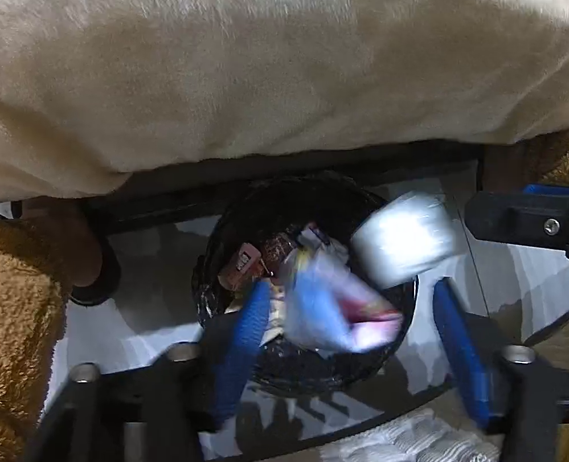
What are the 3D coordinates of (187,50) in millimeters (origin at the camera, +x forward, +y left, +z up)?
(115, 39, 65)

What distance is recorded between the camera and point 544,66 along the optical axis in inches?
6.12

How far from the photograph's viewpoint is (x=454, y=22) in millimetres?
121

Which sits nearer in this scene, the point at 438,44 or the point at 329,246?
the point at 438,44

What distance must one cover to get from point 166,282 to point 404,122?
38.9 cm

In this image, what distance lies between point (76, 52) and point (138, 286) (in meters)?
0.418

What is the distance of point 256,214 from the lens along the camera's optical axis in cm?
45.2

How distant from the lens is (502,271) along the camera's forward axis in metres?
0.569

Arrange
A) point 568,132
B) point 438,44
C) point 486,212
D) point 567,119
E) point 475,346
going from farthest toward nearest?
1. point 568,132
2. point 567,119
3. point 438,44
4. point 486,212
5. point 475,346

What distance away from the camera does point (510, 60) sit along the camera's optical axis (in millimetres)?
148

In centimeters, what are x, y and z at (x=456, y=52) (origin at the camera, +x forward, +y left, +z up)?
(14.1, -8.2, 8.8)

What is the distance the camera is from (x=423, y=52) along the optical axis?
0.458ft

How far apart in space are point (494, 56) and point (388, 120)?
7.8 centimetres

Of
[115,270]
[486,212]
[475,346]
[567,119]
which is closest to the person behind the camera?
[475,346]

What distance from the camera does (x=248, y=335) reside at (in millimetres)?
101

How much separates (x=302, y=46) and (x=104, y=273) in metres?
0.395

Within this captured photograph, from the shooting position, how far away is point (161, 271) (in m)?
0.477

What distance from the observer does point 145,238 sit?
1.567 feet

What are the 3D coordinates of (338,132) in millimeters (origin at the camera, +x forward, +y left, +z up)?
(212, -33, 61)

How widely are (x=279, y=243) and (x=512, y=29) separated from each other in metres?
0.396

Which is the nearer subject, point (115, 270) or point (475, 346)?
point (475, 346)

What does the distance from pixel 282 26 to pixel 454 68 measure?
3.91 inches

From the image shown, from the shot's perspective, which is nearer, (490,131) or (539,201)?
(539,201)
